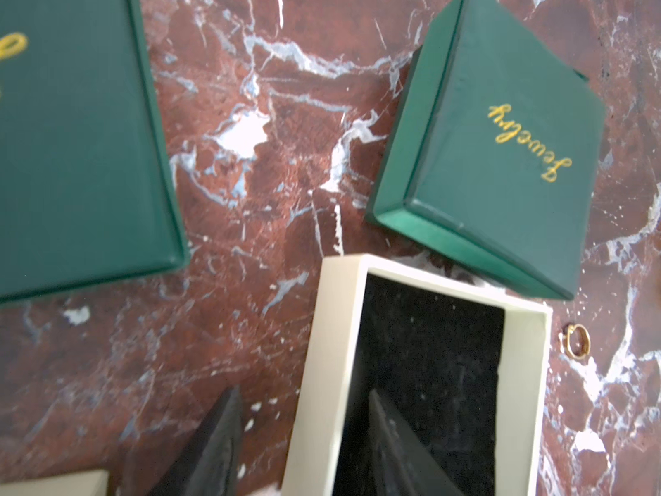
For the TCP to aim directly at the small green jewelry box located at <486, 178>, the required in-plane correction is 6.1 cm right and 6.5 cm up.
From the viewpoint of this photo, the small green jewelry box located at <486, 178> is 9.4 cm away.
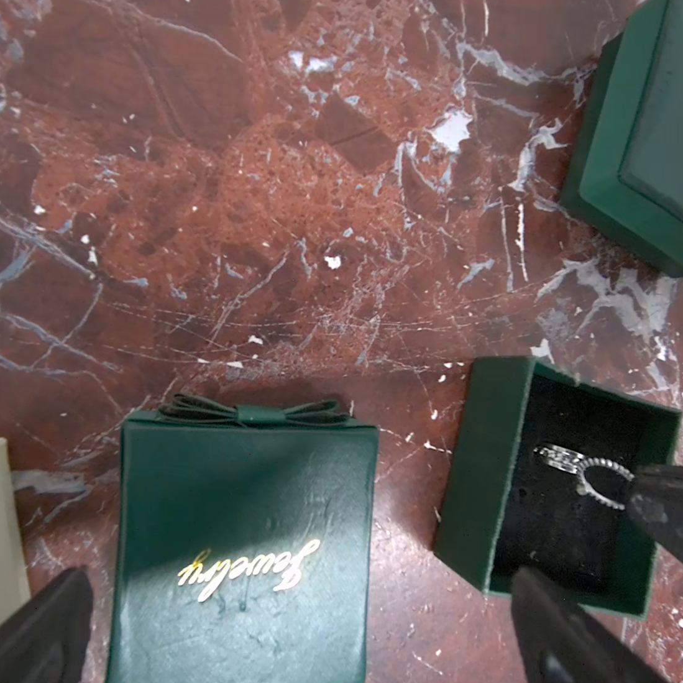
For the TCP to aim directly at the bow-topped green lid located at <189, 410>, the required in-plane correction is 3.7 cm left and 1.3 cm up.
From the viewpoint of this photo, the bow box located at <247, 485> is 13.3 cm away.
